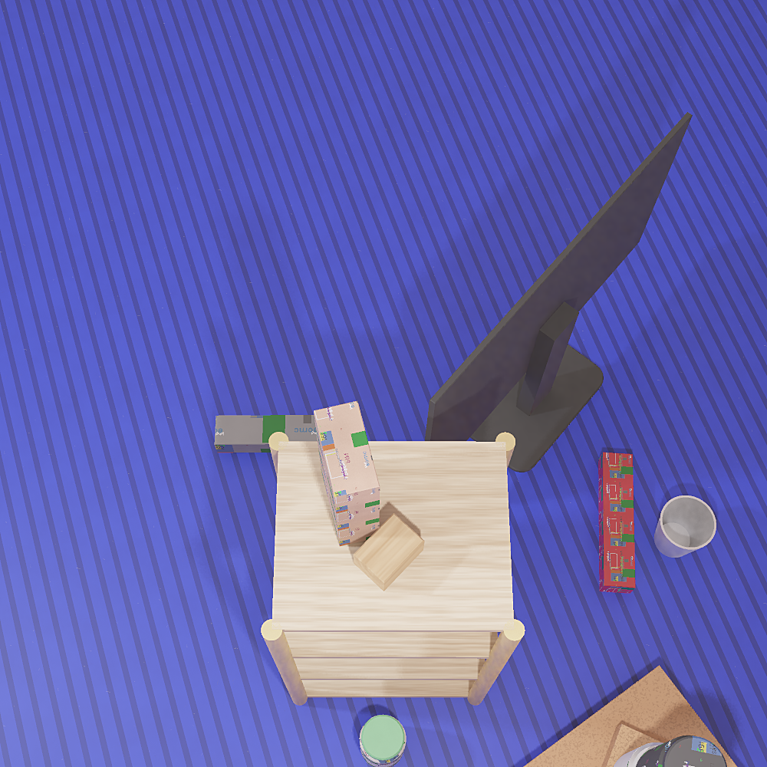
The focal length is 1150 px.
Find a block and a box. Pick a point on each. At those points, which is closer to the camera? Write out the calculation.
Block: pixel (388, 551), depth ~ 114.8 cm
Box: pixel (259, 431), depth ~ 171.3 cm
Depths: 114.8 < 171.3
Closer to the camera: block
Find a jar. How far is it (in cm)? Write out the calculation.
Position in the image: (382, 741)
Edges: (360, 740), (405, 740)
Size in pixels = 405 - 360 = 45 px
Actual size ~ 5.8 cm
Depth = focal length * actual size / size in pixels = 1150 * 5.8 / 45 = 148.2 cm
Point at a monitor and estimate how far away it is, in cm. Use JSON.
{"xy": [548, 332], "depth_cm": 151.3}
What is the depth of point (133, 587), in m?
1.66
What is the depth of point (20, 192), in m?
1.92
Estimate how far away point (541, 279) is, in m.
1.35
